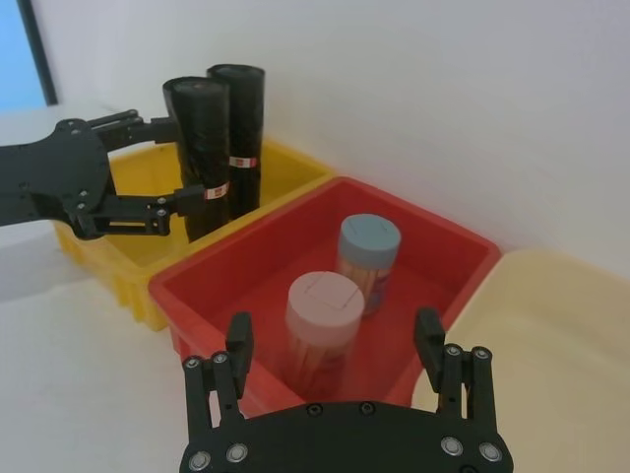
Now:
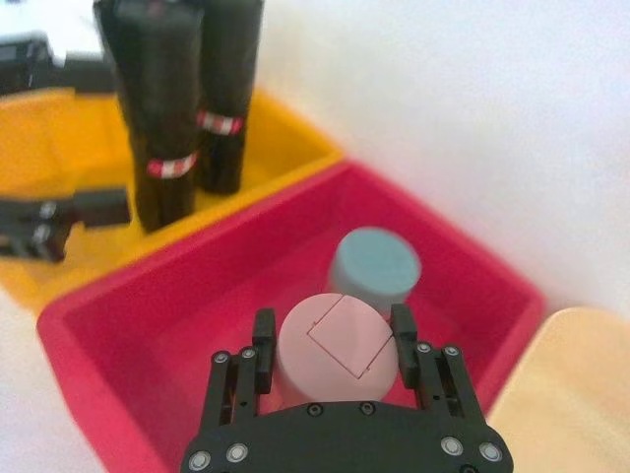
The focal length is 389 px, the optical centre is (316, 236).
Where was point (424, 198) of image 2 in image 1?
[400, 194]
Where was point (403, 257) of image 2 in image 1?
[385, 226]
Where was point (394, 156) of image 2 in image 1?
[372, 167]
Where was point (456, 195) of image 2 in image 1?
[422, 186]
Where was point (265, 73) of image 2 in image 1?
[267, 124]
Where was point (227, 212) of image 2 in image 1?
[257, 215]
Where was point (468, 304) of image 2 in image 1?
[445, 264]
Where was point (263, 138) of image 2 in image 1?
[272, 171]
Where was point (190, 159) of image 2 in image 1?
[225, 186]
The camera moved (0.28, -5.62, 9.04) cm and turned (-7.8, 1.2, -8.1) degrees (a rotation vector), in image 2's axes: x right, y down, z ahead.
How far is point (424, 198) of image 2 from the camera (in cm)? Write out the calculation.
In image 1: (400, 194)
Lens distortion: small
Corrected for the turn = (400, 194) rotated by (7.8, -1.2, 8.1) degrees = (402, 152)
Parallax in y = 152 - 198 = -46 px
Pixels from centre = 152 - 236 = -84 px
Depth = (focal length * move down - pixels from centre * move ahead) / parallax = (389 * (-5.62) - (-84) * 9.04) / (-46) = (-2186.18 - (-759.36)) / (-46) = -1426.82 / (-46) = 31.0 cm
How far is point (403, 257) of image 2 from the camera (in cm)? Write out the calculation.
In image 1: (385, 226)
Lens distortion: small
Corrected for the turn = (385, 226) rotated by (7.8, -1.2, 8.1) degrees = (382, 182)
Parallax in y = 182 - 257 = -75 px
Pixels from centre = 182 - 236 = -54 px
Depth = (focal length * move down - pixels from centre * move ahead) / parallax = (389 * (-5.62) - (-54) * 9.04) / (-75) = (-2186.18 - (-488.16)) / (-75) = -1698.02 / (-75) = 22.6 cm
